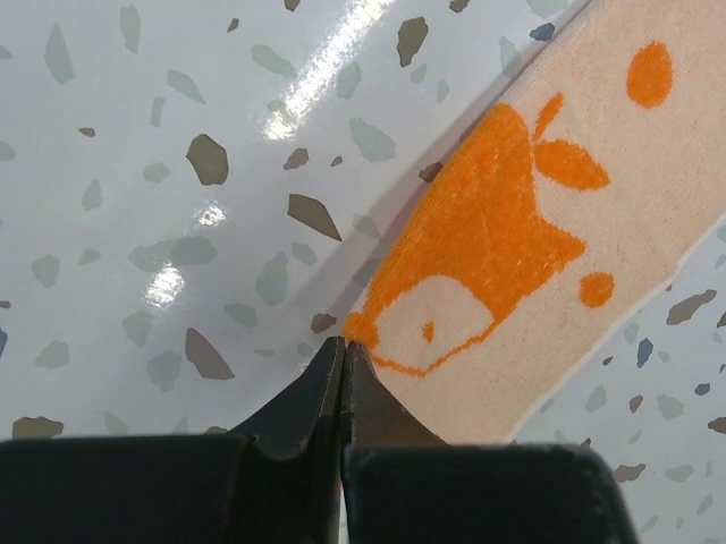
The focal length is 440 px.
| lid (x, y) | Not in frame |
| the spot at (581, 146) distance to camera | 19 centimetres |
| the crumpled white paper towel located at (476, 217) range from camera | Not in the image |
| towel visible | True |
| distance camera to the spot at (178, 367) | 18 centimetres |
